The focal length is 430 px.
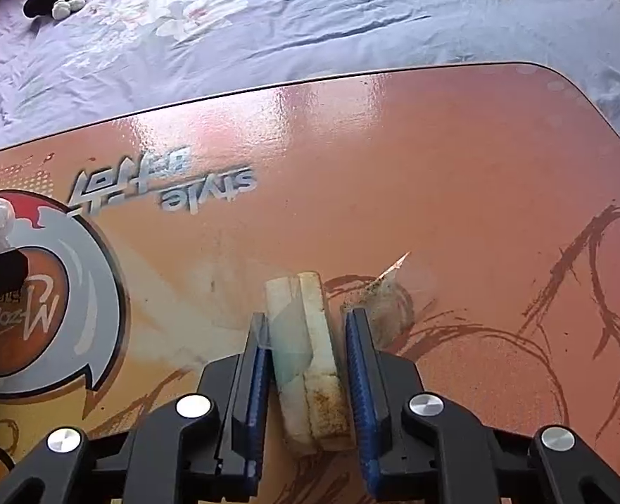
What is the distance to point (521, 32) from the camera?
0.64 meters

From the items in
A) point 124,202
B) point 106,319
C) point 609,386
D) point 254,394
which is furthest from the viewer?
point 124,202

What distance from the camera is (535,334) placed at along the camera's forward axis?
126 mm

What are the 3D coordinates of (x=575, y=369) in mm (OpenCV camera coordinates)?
(85, 40, 117)

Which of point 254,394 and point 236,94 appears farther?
point 236,94

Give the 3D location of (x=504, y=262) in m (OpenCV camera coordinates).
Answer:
(0.068, 0.005, 0.142)

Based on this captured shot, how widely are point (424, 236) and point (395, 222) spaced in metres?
0.01

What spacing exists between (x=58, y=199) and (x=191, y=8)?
79.7 cm

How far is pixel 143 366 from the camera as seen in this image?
0.13m

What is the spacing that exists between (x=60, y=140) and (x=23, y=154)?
26 mm

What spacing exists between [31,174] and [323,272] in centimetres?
16.5

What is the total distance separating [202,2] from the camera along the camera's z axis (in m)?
0.80

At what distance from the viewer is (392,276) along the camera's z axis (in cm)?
14.4

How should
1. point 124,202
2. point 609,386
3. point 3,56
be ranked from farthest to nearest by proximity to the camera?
point 3,56, point 124,202, point 609,386

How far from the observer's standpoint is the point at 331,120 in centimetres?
19.1

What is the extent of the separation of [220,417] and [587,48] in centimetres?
83.8

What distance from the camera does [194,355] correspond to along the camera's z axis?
0.13 meters

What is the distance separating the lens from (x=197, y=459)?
0.07 meters

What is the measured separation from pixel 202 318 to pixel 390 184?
0.09 metres

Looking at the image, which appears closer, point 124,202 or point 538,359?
point 538,359

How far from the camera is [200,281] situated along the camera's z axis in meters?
0.15

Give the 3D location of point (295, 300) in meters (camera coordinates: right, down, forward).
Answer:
(-0.004, 0.014, 0.120)

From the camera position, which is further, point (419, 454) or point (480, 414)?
point (480, 414)
